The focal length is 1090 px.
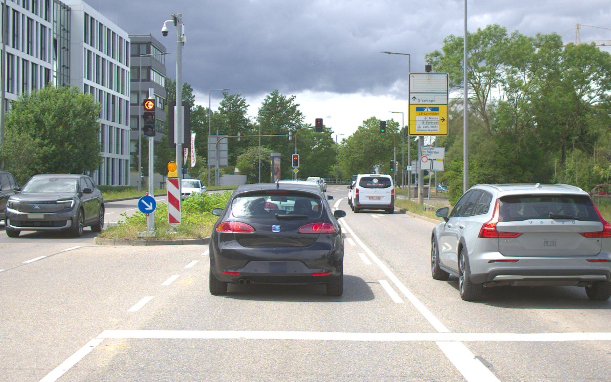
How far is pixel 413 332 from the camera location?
11044 mm

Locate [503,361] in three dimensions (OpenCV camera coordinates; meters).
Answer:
(1.71, 1.47, 9.30)

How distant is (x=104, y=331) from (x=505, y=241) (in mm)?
4790

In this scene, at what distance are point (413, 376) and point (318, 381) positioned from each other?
32.5 inches

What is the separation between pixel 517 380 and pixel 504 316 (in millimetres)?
4102

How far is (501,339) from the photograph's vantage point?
1061 centimetres

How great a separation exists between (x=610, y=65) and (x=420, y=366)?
70895 mm

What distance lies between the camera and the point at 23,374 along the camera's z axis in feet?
28.0

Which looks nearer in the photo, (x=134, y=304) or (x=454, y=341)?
(x=454, y=341)

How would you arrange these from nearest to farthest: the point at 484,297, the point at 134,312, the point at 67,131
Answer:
the point at 134,312 < the point at 484,297 < the point at 67,131

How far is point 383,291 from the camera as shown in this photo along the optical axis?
15.0 m

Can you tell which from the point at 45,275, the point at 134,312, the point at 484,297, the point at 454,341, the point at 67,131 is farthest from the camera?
the point at 67,131

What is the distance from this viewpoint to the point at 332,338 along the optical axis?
1044cm

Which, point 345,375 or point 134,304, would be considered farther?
point 134,304

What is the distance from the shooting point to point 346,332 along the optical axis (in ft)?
36.0

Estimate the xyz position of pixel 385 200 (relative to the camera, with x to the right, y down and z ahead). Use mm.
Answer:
(3811, 606, 50900)

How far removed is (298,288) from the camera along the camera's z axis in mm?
13408

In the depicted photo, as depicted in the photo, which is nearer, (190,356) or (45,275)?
(190,356)

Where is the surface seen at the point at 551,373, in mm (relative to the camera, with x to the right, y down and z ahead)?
(2010, 1499, 8834)

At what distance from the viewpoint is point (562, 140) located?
256ft

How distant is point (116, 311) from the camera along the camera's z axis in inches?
488

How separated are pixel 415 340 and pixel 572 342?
1.50 meters

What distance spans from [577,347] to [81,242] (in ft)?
55.7
